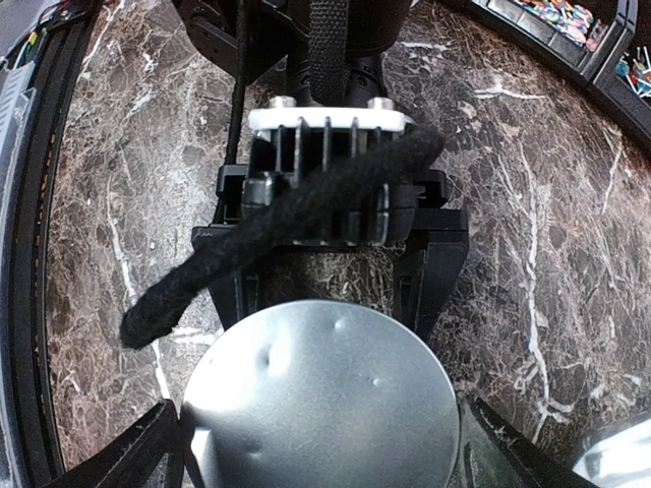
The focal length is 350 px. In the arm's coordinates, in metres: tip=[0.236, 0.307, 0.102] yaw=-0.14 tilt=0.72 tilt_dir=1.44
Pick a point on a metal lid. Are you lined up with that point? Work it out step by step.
Metal lid: at (317, 391)
Where the gripper would land if lowered straight down: (317, 421)
Offset right in the picture ≈ 0.001 m
Offset up in the picture ≈ 0.010 m
Picture right, in the arm's axes = (cos(yaw), sin(yaw)) = (cos(-0.14), sin(-0.14)) = (0.990, -0.140)
Picture up, in the arm's axes = (-sin(yaw), cos(yaw)) = (0.140, 0.990)
Move = offset right · picture right + offset up · picture up = 0.001 · (0.990, -0.140) + 0.010 · (0.140, 0.990) = (0.002, 0.010) m
Target = tip + move = (0.236, 0.307) + (0.002, 0.010) = (0.238, 0.317) m
Length of the move = √(0.002² + 0.010²) = 0.010 m
Lined up (within 0.02 m)? 0.010 < 0.02, so yes
